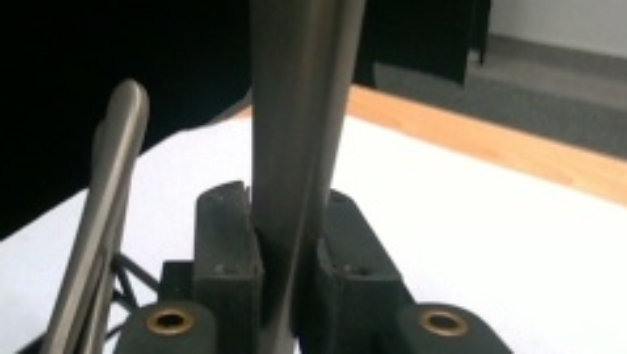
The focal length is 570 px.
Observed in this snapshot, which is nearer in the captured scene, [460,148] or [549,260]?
[549,260]

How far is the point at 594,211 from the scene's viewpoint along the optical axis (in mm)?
381

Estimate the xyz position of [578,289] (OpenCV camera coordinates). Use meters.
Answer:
(0.140, 0.061, 0.330)

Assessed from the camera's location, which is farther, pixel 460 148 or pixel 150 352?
pixel 460 148

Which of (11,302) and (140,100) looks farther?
(11,302)

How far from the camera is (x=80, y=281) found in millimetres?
160

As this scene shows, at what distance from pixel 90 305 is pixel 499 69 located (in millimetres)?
1889

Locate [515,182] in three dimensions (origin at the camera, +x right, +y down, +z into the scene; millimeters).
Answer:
(134, 4, 413)

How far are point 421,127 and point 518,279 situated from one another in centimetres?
20.1

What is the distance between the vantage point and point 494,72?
189.5cm

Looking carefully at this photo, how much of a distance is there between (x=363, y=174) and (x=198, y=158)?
5.53 inches

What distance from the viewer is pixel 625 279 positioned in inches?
13.15

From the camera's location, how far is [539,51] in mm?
1865

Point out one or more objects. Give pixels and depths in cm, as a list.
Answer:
- metal utensil (297, 121): 7.5 cm

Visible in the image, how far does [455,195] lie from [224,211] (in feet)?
1.083

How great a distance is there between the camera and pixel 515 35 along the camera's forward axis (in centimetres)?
189.6

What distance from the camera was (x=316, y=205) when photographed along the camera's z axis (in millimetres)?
83

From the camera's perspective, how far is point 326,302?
8.0cm
